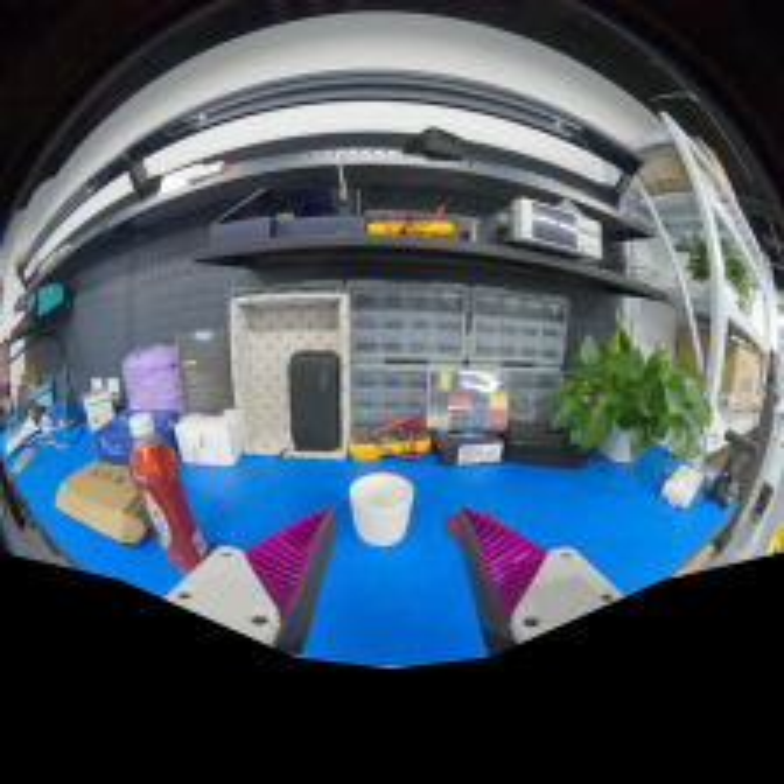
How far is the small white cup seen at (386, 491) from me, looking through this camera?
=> 43.8 centimeters
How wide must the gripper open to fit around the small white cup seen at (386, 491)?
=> 7.7 centimeters
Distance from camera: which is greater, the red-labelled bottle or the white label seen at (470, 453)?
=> The white label
